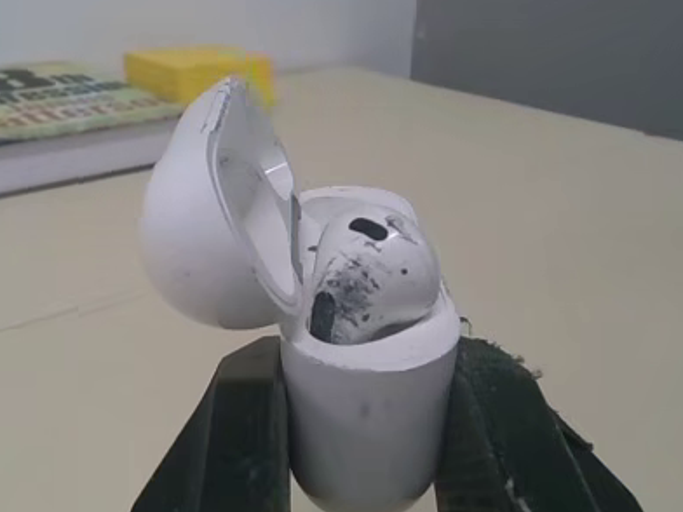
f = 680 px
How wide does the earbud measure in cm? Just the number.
1.4

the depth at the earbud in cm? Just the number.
7.4

